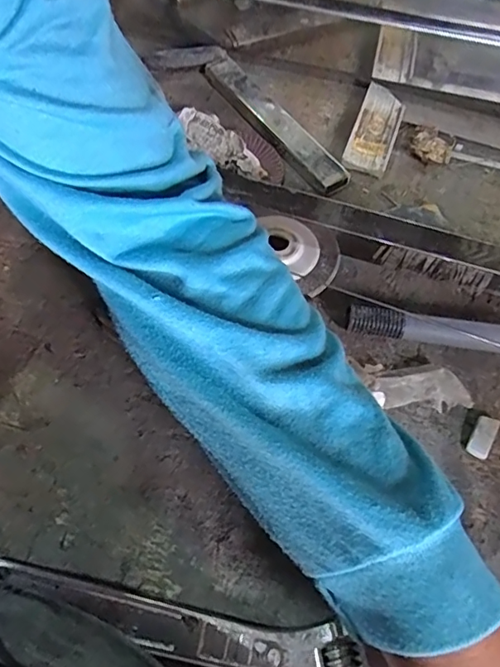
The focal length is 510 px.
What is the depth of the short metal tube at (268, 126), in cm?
42.5
